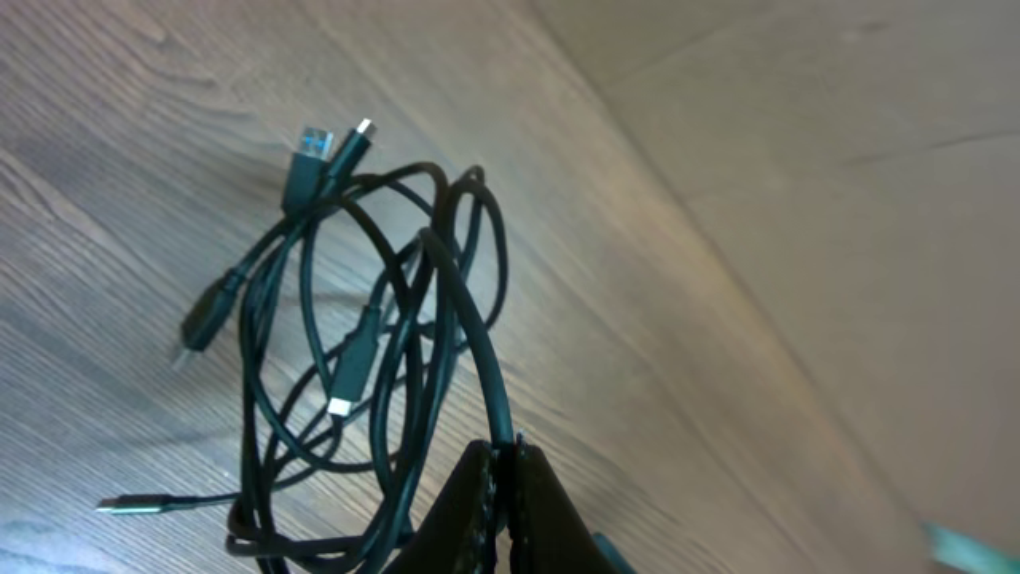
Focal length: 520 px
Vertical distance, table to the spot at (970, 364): 180 mm
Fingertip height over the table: 337 mm
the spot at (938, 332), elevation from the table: 170 mm
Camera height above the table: 422 mm
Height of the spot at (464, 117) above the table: 0 mm
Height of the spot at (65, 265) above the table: 0 mm
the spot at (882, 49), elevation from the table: 228 mm
